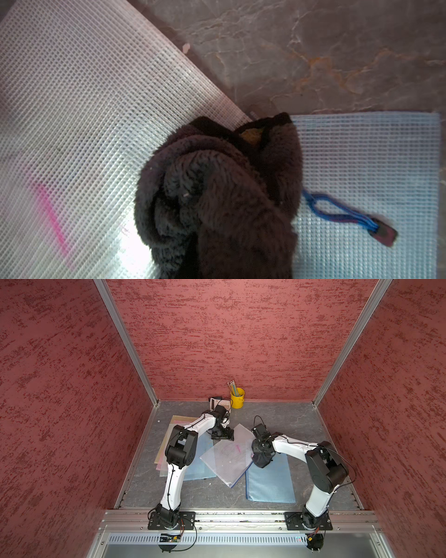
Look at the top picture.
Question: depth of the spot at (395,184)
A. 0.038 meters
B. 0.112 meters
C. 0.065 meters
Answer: B

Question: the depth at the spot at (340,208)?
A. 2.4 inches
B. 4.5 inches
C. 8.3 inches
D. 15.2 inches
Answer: B

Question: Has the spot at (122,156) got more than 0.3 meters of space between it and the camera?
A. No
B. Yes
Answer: A

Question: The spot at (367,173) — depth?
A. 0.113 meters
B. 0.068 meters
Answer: A

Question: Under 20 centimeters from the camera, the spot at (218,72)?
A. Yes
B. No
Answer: A

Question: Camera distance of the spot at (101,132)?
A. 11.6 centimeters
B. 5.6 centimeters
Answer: A

